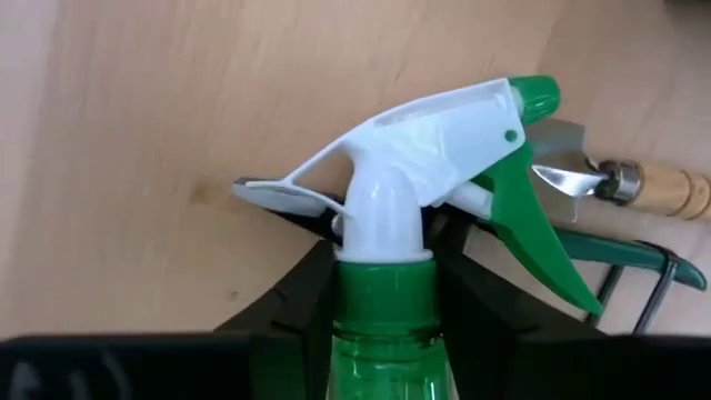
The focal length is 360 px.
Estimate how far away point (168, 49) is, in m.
0.10
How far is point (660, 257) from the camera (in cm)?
13.6
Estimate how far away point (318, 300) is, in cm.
7.1
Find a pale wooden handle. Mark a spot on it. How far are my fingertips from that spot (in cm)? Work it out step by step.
Where the fingertips would meet: pixel (389, 260), depth ≈ 10.9 cm
Pale wooden handle: pixel (674, 189), depth ≈ 12.6 cm
Ahead = object depth − fingertip depth = 12.6 − 10.9 = 1.7 cm
Right of the fingertips ≈ 10.3 cm
Down from the fingertips ≈ -2.2 cm
Total distance = √(ahead² + right² + down²) = √(1.7² + 10.3² + (-2.2)²) = 10.7 cm
